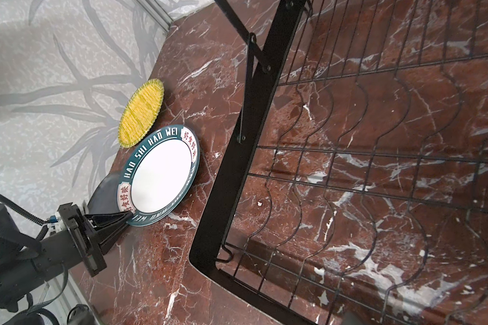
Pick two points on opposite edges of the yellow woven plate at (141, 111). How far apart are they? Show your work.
Actual size ≈ 18.1 cm
Edge pixels: (122, 147), (158, 79)
Apparent size = √((158 − 122)² + (147 − 79)²) = 77 px
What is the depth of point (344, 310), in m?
0.23
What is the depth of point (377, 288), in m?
0.22
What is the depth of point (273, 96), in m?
0.34
